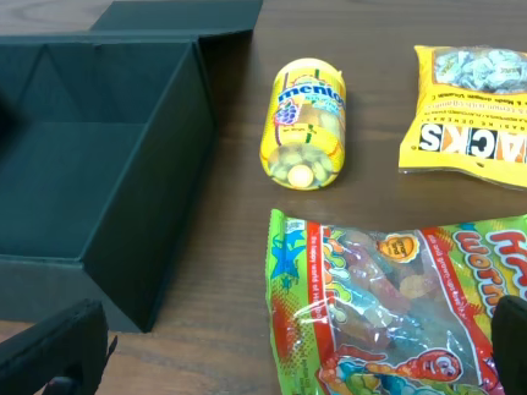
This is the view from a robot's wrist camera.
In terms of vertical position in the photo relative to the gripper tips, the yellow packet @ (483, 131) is further up.
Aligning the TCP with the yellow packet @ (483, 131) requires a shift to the right.
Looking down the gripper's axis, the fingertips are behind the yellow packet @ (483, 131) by 0.21 metres.
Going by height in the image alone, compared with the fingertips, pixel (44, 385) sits lower.
